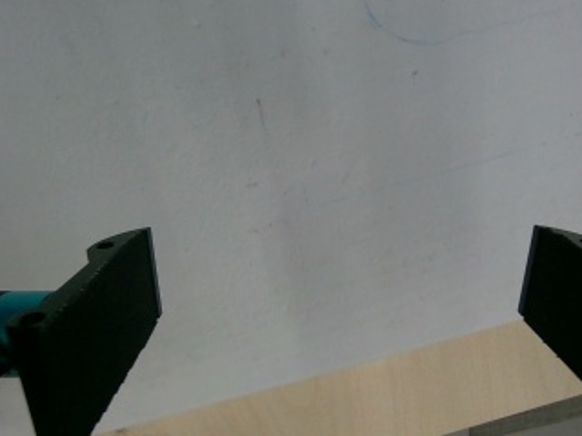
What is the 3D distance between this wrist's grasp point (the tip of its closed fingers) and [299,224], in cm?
12.2

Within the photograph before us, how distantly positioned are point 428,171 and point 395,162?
2.2 cm

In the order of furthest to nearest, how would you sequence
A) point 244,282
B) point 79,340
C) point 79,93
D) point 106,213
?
1. point 244,282
2. point 106,213
3. point 79,93
4. point 79,340

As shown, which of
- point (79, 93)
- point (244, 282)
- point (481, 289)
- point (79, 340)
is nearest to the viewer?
point (79, 340)

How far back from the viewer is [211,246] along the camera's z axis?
232mm

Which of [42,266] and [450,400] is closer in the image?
[42,266]

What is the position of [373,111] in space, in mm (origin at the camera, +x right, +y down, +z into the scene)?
(46, -59, 218)

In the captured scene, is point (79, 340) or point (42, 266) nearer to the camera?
point (79, 340)

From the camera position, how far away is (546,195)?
0.816 ft

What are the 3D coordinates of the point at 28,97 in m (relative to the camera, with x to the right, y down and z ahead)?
(-0.129, -0.060, 0.194)

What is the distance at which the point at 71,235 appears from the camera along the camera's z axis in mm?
220

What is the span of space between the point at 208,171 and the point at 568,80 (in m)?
0.21

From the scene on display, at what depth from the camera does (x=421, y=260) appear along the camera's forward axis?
0.25 metres

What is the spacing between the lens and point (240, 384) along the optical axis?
26.9cm

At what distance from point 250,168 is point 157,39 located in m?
0.08

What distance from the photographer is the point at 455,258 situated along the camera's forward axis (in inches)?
10.08

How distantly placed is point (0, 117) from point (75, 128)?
0.113 feet

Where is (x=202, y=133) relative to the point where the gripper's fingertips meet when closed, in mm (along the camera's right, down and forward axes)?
(-57, -51, 98)

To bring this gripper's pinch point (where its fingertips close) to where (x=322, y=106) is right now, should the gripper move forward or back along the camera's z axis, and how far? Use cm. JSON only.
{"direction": "forward", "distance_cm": 10.1}

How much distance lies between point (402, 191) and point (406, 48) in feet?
0.26

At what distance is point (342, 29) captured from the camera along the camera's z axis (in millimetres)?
201

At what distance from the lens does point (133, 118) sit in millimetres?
203

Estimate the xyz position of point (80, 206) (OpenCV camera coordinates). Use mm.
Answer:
(-114, -6, 215)

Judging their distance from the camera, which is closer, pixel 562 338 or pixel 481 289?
pixel 562 338

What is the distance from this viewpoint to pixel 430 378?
29.5 centimetres

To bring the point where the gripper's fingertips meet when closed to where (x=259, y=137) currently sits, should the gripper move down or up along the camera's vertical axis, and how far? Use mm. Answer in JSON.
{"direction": "up", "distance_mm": 50}

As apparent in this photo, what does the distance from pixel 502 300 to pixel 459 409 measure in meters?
0.10
